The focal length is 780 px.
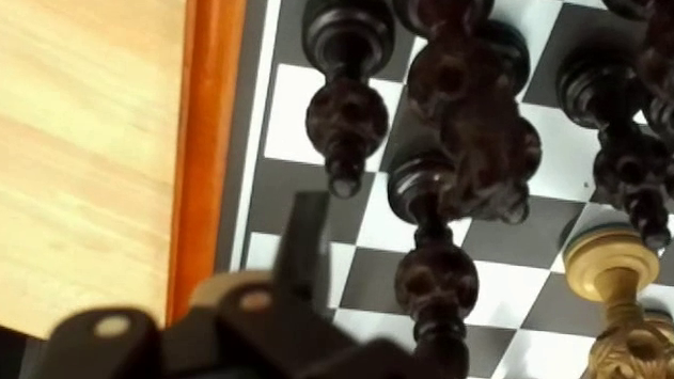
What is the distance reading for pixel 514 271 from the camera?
0.31 m

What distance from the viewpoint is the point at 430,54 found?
0.602 feet

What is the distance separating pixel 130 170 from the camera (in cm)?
30.6

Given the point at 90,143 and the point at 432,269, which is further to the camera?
the point at 90,143

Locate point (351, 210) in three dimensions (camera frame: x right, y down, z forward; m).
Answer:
(0.006, 0.008, 0.288)

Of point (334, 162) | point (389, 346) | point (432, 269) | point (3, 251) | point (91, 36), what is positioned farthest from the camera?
point (3, 251)

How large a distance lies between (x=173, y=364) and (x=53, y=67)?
0.621 ft

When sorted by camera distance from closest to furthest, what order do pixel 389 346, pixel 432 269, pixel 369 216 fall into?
pixel 389 346, pixel 432 269, pixel 369 216

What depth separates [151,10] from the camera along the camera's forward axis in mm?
255

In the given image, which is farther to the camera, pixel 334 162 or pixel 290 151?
pixel 290 151

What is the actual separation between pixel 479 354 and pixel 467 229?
8.3 cm

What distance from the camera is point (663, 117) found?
0.781 ft

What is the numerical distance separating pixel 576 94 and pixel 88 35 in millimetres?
160

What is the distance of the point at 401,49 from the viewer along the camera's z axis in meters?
0.24

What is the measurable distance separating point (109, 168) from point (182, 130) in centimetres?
4.6

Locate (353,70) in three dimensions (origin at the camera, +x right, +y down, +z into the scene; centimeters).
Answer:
(0.4, -3.3, 21.3)

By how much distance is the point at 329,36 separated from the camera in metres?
0.22

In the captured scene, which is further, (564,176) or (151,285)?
(151,285)

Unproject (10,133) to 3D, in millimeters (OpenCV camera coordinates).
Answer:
(-118, -21, 296)

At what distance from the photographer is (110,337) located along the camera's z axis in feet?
0.35

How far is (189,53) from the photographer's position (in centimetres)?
25.1

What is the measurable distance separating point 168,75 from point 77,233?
95 mm

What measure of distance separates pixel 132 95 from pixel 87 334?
184 mm
